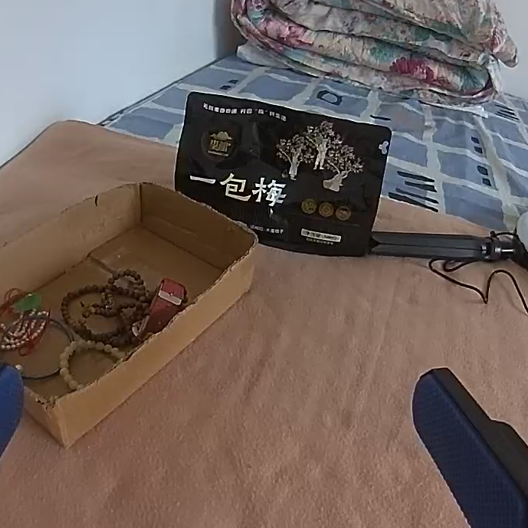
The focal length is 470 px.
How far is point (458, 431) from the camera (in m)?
0.083
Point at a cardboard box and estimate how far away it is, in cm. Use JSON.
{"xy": [148, 229], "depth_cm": 53.4}
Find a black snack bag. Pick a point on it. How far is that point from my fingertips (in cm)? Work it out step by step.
Where the fingertips would meet: at (215, 356), depth: about 12.9 cm
Black snack bag: at (301, 177), depth: about 51.7 cm
Forward = object depth - fingertip depth = 51.7 - 12.9 = 38.8 cm
Right of the fingertips: about 9.9 cm
Down from the fingertips: about -9.1 cm
Total distance = sqrt(forward^2 + right^2 + down^2) = sqrt(38.8^2 + 9.9^2 + (-9.1)^2) = 41.1 cm
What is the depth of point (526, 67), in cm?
128.2
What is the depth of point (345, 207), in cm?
50.4
